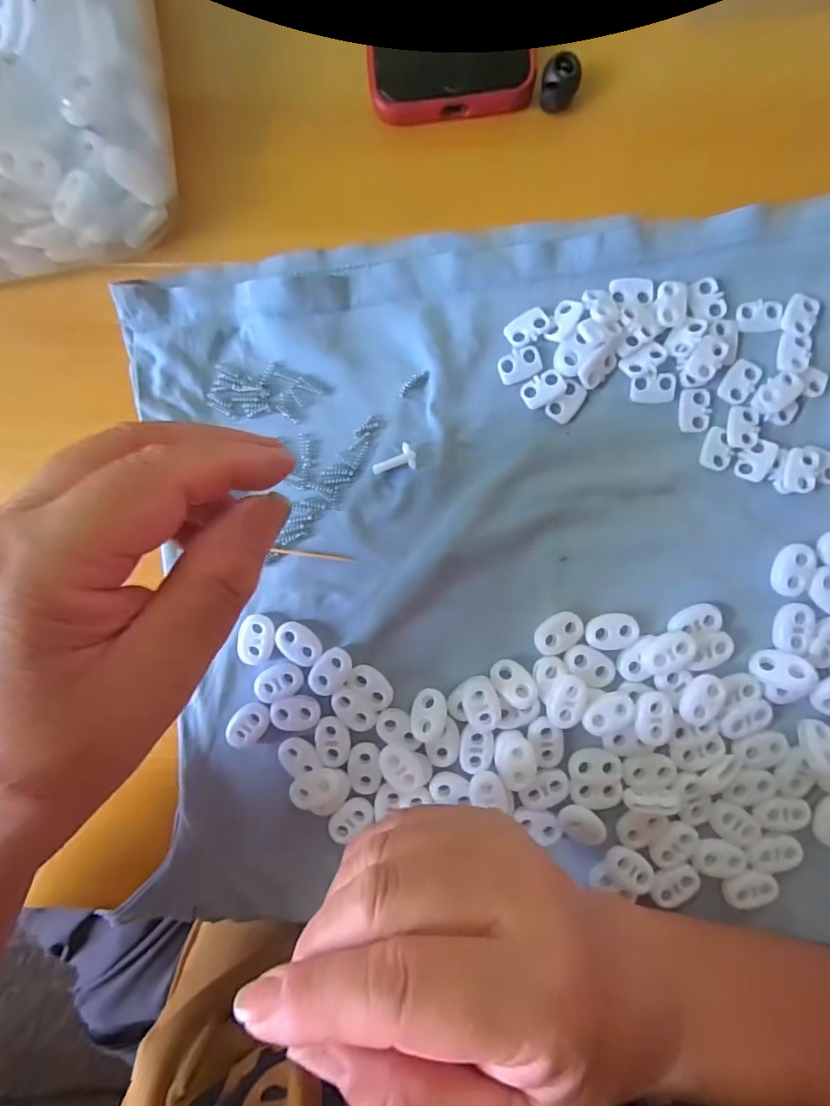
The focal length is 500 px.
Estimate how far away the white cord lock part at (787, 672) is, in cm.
20.9
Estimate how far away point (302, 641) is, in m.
0.218
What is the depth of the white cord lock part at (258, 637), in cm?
22.2
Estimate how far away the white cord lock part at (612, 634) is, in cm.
21.6
